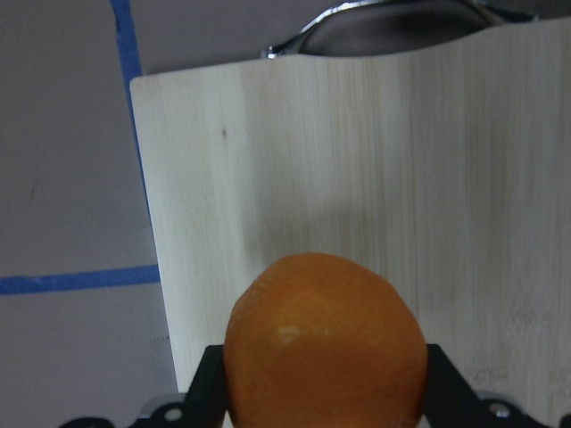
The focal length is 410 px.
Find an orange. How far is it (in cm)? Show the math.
Position in the image: (326, 347)
Opposite edges: (225, 340), (424, 340)
Apparent span = 424 - 225 = 199 px
Real span ~ 6.8 cm
Depth = focal length * real span / apparent span = 410 * 6.8 / 199 = 14.0 cm
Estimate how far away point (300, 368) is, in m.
0.134
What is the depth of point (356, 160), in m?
0.190
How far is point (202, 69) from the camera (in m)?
0.194
